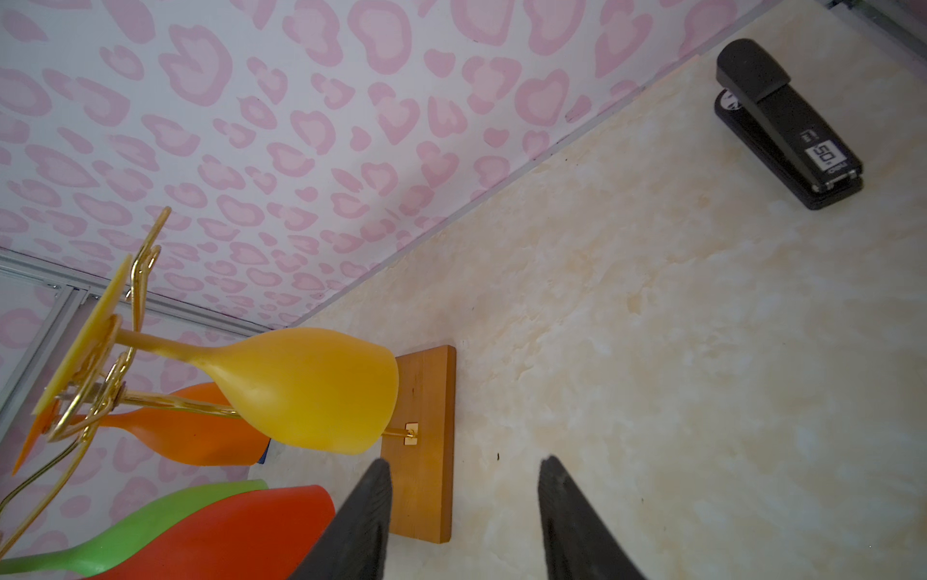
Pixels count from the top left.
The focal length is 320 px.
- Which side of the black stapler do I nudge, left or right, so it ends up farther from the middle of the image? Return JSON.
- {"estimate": "left"}
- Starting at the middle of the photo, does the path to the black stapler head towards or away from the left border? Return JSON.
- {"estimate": "away from"}
